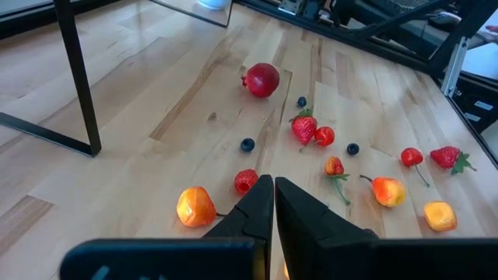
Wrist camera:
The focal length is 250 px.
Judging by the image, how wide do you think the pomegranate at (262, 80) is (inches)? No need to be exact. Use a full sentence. In reality, the pomegranate at (262, 80) is 2 inches wide.
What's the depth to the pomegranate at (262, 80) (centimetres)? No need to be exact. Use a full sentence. Seen from the camera, the pomegranate at (262, 80) lies at a depth of 35 centimetres.
